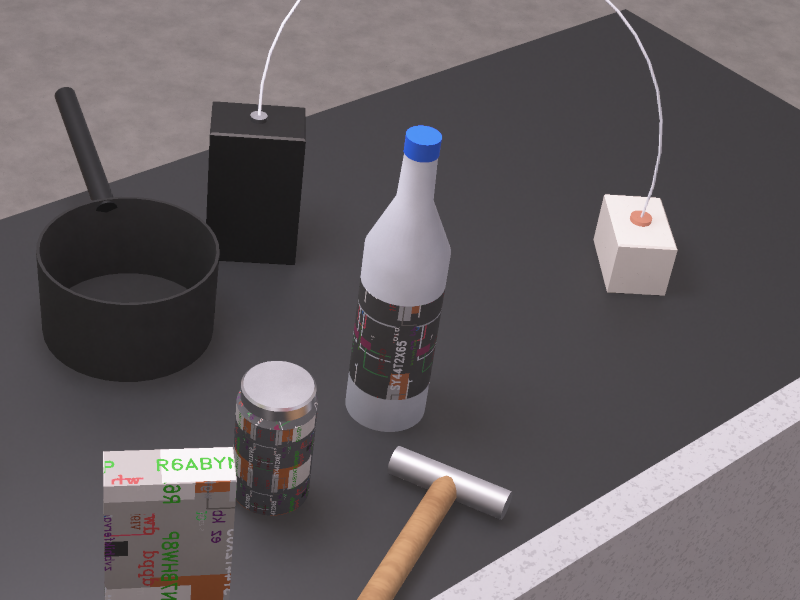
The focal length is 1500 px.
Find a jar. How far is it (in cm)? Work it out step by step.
Location: (274, 437)
Opposite edges: (270, 515), (279, 361)
Apparent size = √((279 - 270)² + (515 - 361)²) = 154 px
Actual size ≈ 13.6 cm
Depth = focal length · actual size / apparent size = 1500 · 13.6 / 154 = 132.5 cm
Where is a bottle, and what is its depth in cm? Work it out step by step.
Location: (400, 297)
Opposite edges: (361, 271), (445, 285)
Apparent size = √((445 - 361)² + (285 - 271)²) = 85 px
Actual size ≈ 7.5 cm
Depth = focal length · actual size / apparent size = 1500 · 7.5 / 85 = 132.4 cm
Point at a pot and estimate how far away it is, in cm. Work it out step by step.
Location: (124, 270)
Opposite edges: (43, 230), (218, 244)
Apparent size = √((218 - 43)² + (244 - 230)²) = 176 px
Actual size ≈ 16.5 cm
Depth = focal length · actual size / apparent size = 1500 · 16.5 / 176 = 140.6 cm
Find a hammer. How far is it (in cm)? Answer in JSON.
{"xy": [429, 514], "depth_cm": 128.6}
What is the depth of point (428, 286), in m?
1.299
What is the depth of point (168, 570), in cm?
113.8
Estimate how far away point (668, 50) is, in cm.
205.5
